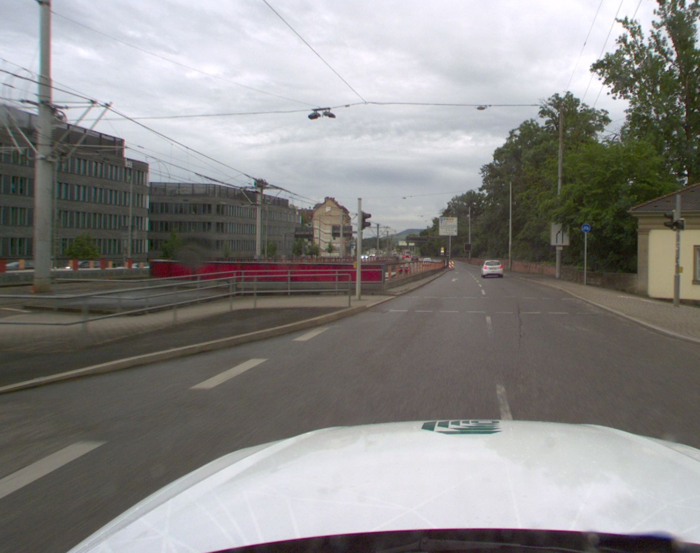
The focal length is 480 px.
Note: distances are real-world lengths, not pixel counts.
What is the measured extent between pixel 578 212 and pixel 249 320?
22.4m

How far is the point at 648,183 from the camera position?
24.5 metres

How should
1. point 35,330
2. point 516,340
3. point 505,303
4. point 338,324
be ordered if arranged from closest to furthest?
point 516,340
point 338,324
point 35,330
point 505,303

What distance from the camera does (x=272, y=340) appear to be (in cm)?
858

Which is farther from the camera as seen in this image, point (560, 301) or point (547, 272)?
point (547, 272)

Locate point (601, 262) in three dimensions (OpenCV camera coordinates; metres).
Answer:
(15.74, -0.78, 27.01)

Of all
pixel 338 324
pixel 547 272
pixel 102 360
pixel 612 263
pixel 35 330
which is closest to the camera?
pixel 102 360

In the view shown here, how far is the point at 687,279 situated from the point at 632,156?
11089 mm

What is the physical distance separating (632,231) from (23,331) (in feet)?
83.8

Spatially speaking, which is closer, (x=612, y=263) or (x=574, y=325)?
(x=574, y=325)

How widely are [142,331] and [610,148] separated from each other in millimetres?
32531

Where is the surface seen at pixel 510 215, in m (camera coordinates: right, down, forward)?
(25.76, -9.41, 71.51)

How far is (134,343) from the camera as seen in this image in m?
8.88

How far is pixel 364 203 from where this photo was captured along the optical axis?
15.4 meters

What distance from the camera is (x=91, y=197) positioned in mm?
76236

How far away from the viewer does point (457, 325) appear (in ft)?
32.1

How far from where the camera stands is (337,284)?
19.3 metres

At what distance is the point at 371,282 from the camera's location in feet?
62.0

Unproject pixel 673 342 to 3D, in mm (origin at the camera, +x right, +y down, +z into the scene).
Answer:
(5184, 1078, 6779)

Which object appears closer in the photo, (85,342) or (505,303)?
(85,342)

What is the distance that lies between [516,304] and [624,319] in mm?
4541

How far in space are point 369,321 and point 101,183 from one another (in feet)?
253

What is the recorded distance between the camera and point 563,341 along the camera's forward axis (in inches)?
292
